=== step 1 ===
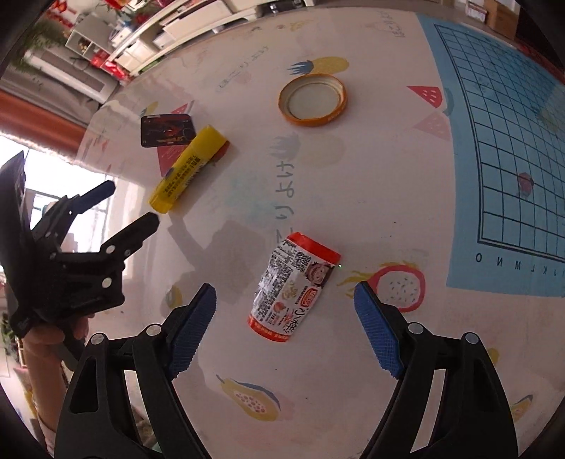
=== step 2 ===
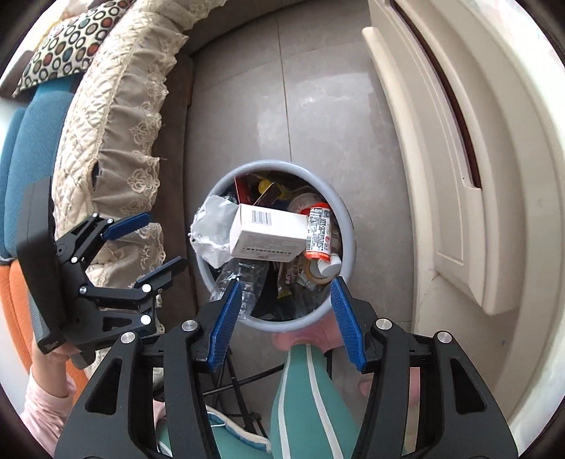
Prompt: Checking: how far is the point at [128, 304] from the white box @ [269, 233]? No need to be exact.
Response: 168 mm

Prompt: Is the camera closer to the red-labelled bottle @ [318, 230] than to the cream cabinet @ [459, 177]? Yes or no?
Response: no

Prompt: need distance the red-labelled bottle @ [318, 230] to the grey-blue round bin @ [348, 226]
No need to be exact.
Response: 44 mm

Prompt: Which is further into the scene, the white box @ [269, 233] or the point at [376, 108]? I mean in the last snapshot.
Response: the point at [376, 108]

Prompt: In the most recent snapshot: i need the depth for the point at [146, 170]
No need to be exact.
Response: 391 mm

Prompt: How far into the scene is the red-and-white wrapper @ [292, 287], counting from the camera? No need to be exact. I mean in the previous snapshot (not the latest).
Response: 134 mm

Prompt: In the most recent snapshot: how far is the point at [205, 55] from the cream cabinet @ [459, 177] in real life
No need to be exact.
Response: 978 mm

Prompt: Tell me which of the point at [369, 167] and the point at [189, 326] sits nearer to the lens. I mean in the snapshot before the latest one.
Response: the point at [189, 326]

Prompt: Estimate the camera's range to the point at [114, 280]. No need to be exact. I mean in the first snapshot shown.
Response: 103 mm

